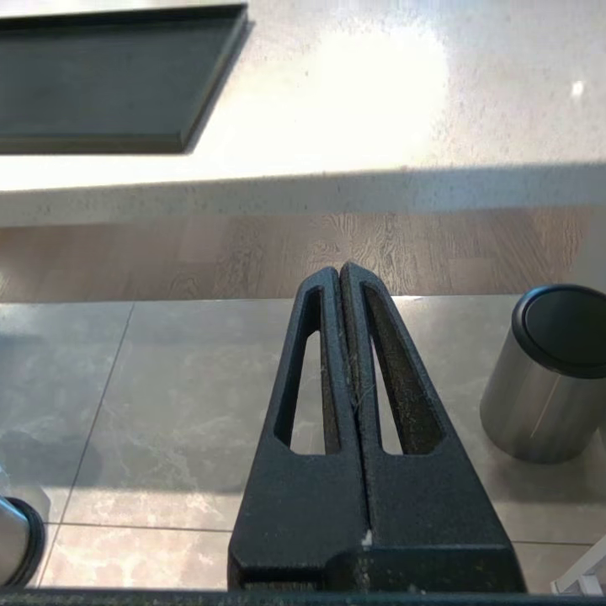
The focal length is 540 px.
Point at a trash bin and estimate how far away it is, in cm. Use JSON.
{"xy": [569, 352], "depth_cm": 86.6}
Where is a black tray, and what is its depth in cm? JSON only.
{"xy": [90, 82], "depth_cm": 50.5}
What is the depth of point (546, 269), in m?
1.35
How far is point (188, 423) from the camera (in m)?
1.17
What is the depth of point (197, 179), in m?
0.40
